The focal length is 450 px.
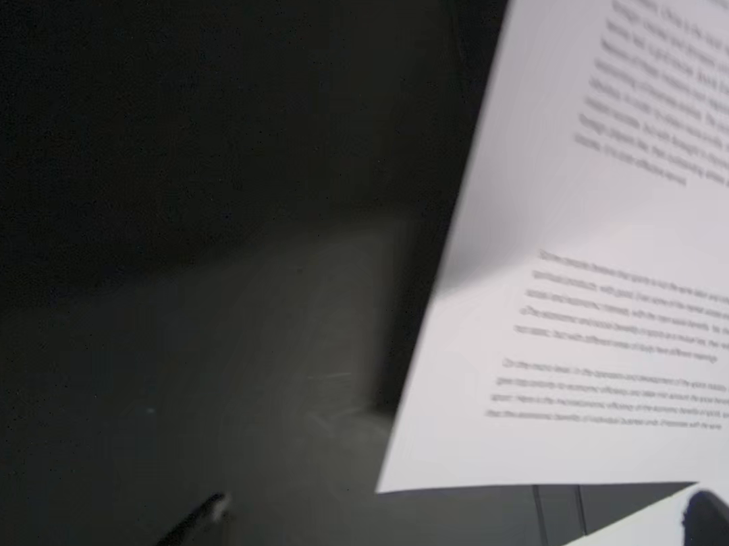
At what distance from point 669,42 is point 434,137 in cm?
8.8

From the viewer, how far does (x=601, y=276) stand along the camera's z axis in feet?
0.54

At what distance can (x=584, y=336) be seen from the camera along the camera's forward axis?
174 millimetres

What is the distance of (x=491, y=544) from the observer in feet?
0.65

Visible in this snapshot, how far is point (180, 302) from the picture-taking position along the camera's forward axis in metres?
0.17

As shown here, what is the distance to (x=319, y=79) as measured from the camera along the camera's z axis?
156 mm

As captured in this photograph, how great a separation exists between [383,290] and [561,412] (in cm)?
9.2

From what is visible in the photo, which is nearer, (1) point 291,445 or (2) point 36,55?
(2) point 36,55

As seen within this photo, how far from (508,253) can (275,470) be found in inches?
4.57

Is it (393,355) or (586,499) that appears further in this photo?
(586,499)

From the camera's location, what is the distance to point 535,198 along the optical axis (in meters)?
0.16

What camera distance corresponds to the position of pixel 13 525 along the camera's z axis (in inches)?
7.04

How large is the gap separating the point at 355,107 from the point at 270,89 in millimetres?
27

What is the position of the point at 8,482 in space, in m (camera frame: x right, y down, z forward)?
(-0.111, 0.063, 0.176)

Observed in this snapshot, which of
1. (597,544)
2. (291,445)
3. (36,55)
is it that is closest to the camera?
(36,55)

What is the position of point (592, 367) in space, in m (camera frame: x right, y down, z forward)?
(0.096, 0.038, 0.178)

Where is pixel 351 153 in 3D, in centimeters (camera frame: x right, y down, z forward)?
(-0.3, -3.9, 16.1)

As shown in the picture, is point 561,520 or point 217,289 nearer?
point 217,289

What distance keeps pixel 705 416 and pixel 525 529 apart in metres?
0.10

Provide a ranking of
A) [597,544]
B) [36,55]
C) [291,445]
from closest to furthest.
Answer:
[36,55], [291,445], [597,544]

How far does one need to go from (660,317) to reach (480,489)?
104 millimetres

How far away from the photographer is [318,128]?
159 mm

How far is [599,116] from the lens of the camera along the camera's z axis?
149 millimetres
